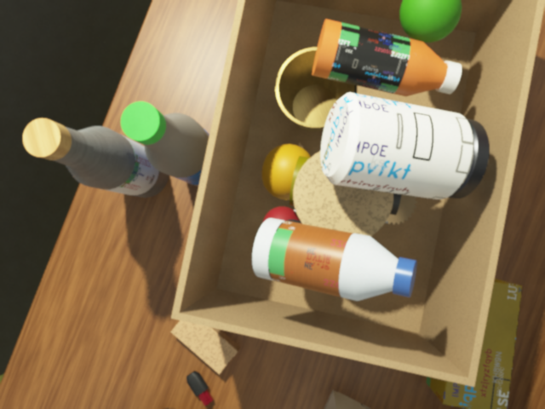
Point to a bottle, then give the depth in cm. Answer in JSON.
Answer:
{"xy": [96, 158], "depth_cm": 41.2}

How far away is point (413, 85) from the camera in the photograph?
0.444 m

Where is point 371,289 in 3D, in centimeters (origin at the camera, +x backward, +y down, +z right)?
(-36.8, 6.7, 7.9)

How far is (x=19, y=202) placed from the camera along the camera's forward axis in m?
0.925

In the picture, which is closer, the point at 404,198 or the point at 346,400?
the point at 404,198

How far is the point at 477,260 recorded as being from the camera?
412 millimetres

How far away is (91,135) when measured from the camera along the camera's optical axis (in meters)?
0.413

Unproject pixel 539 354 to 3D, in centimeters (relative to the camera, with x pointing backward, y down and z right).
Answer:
(-53.9, 17.4, 31.1)

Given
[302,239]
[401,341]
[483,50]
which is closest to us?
[302,239]

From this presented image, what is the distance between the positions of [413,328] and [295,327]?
184mm

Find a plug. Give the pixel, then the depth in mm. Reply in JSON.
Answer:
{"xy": [199, 387], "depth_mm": 553}

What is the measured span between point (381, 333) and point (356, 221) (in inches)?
5.49

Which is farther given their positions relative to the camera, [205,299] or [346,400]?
[346,400]

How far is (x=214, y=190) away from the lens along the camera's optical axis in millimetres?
443

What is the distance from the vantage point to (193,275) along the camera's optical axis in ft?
1.406

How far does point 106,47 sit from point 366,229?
0.829 meters

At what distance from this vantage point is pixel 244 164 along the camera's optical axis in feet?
1.882

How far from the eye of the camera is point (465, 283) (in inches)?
16.92

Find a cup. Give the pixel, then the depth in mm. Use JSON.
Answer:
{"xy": [307, 91], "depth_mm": 566}

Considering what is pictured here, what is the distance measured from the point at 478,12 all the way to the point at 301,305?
39.0cm
